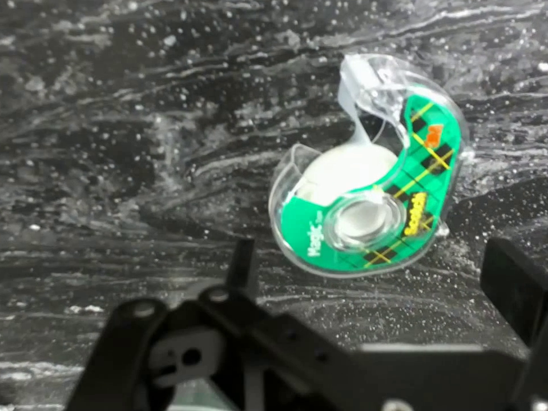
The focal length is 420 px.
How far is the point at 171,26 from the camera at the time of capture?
25.9cm

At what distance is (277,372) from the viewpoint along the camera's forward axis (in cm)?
8.7

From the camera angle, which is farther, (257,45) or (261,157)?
(261,157)

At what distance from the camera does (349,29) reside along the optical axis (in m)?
0.26

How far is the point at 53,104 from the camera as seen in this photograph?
0.28 meters

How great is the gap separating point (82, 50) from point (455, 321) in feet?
1.37

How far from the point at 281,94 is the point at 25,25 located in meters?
0.16

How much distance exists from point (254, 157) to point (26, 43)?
0.16 metres

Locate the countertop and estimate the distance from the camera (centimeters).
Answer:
(64, 200), 32.8 centimeters

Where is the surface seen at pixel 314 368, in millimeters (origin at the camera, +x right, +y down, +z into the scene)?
(8, 32, 81)

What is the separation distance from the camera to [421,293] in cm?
41.0

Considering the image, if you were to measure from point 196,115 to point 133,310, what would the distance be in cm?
20.6

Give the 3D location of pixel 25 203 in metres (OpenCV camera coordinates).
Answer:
(-0.190, -0.002, 0.329)

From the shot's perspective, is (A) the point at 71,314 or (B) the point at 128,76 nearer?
(B) the point at 128,76

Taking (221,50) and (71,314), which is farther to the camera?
(71,314)

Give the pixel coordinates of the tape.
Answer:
(418, 228)

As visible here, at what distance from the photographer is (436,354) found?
95mm

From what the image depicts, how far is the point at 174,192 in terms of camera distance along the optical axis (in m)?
0.33

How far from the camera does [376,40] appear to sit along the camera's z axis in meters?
0.27
